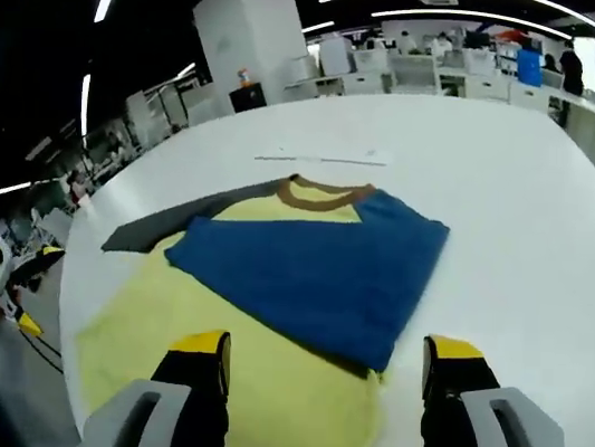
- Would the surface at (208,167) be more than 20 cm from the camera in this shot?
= Yes.
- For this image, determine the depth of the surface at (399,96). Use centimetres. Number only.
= 69.4
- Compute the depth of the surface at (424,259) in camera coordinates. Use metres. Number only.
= 0.178
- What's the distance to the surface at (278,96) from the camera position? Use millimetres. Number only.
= 2625
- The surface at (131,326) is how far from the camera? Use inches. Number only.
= 8.2
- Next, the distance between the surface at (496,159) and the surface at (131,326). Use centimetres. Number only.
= 56.0
